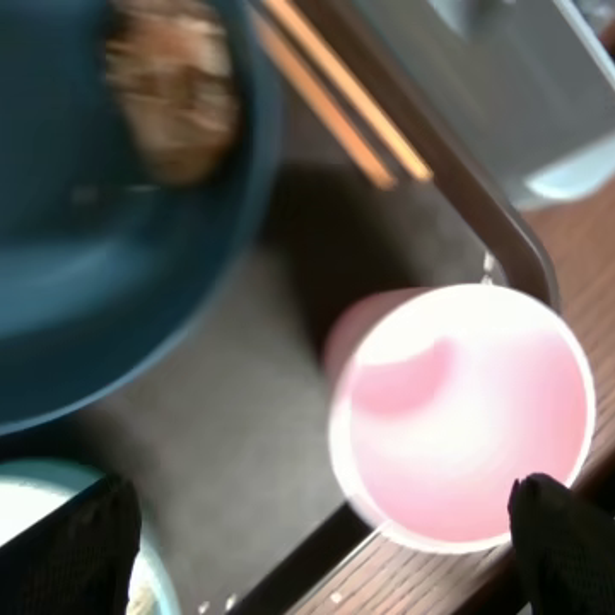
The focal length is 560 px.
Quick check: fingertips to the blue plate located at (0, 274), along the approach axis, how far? 11.9 cm
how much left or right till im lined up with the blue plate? 12.2 cm to the left
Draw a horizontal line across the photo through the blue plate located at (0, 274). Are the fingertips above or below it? below
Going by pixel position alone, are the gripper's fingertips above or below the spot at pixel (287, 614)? above
